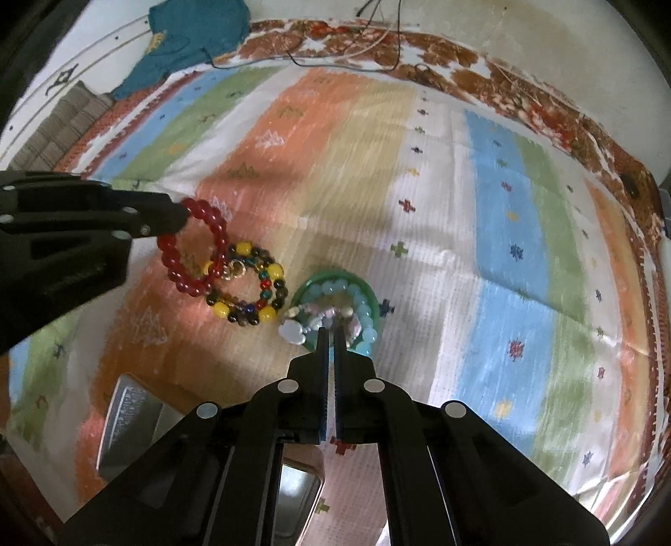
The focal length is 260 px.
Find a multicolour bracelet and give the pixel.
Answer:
(252,290)

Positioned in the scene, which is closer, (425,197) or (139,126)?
(425,197)

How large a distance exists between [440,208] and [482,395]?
19.4cm

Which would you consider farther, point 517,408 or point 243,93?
point 243,93

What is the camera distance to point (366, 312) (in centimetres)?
19.9

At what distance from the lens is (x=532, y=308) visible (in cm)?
21.0

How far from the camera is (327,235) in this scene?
23.7 centimetres

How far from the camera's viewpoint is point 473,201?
268 millimetres

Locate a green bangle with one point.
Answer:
(336, 279)

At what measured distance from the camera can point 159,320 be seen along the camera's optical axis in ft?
0.621

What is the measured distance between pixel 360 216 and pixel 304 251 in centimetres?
6.5

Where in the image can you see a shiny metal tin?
(134, 424)

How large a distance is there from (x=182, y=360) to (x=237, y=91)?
0.451 m

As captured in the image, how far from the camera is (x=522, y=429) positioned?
161 mm

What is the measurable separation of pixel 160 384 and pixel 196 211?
14.2 centimetres

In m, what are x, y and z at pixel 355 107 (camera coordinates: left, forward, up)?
(-0.031, 0.339, 0.257)

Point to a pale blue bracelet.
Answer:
(365, 319)

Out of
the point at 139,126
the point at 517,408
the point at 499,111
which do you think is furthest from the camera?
the point at 499,111

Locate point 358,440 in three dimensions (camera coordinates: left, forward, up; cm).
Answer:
(-0.8, 7.0, -5.3)

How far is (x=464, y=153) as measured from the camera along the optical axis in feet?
1.016

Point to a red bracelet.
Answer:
(197, 248)

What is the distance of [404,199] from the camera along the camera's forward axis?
0.849 feet
